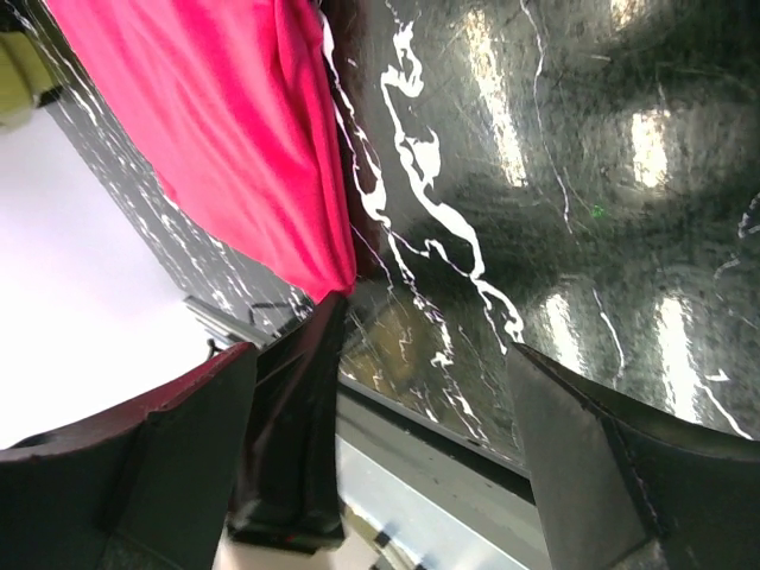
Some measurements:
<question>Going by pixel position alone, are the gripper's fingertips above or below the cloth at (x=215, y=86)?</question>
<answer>below</answer>
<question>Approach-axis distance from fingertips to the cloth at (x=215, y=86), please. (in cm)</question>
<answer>10.6 centimetres</answer>
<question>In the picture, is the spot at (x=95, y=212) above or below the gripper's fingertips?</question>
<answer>above</answer>
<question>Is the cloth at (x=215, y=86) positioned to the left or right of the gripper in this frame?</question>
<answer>left</answer>
